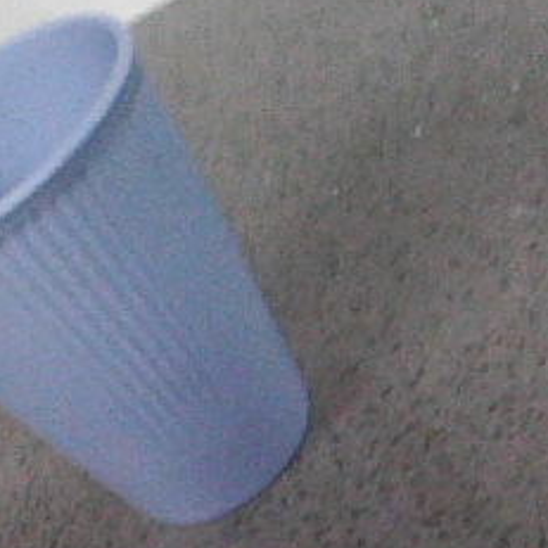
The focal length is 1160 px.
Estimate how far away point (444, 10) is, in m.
0.401
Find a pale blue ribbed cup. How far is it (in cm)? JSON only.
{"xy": [34, 224], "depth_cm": 21.9}
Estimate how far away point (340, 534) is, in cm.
26.4
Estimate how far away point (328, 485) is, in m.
0.276
